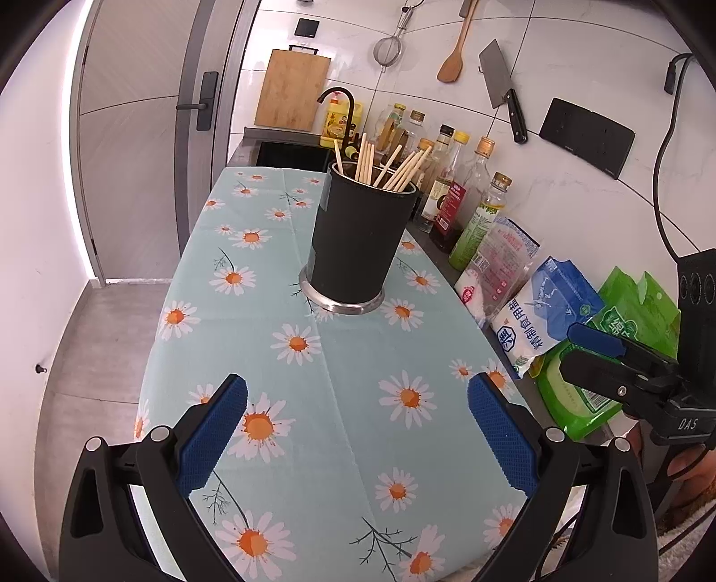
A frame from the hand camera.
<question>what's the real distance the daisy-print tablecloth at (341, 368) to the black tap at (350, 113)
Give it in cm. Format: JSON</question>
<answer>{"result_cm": 102.3}</answer>
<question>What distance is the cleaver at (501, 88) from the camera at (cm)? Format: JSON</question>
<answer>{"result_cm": 39.4}</answer>
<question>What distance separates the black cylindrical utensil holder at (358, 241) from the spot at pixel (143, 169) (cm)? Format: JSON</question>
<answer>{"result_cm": 131.8}</answer>
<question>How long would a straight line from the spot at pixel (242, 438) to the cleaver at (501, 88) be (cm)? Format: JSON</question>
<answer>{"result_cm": 71.0}</answer>
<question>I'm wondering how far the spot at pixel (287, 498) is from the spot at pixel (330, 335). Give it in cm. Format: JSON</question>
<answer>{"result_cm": 18.5}</answer>
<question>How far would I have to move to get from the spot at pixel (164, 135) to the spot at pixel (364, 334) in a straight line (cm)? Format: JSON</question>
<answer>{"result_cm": 128.2}</answer>
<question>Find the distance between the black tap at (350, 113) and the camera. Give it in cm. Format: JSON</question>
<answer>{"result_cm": 91.7}</answer>
